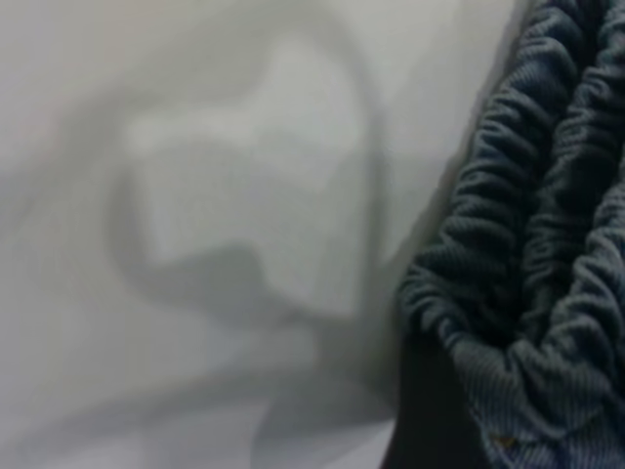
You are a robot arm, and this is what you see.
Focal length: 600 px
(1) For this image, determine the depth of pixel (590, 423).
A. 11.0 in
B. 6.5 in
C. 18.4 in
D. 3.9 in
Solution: D
